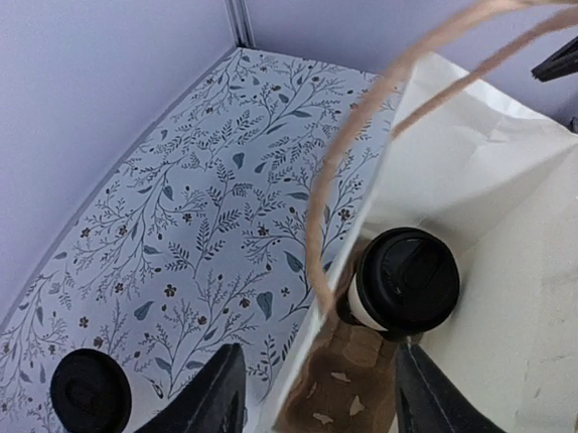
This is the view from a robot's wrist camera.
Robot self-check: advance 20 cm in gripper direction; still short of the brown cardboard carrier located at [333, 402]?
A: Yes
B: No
B
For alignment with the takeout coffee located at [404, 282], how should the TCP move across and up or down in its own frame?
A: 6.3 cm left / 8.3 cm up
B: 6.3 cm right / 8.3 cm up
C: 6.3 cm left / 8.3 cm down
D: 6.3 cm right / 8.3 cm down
D
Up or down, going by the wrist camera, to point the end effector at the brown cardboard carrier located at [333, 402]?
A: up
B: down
B
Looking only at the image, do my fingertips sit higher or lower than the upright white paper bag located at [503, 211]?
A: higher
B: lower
B
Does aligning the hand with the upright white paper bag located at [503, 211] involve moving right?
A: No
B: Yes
B
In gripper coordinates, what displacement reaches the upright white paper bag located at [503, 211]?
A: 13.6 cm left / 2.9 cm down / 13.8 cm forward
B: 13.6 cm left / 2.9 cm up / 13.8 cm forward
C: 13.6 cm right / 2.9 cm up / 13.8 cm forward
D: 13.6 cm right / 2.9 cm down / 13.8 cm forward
D
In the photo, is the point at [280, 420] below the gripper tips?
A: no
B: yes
B
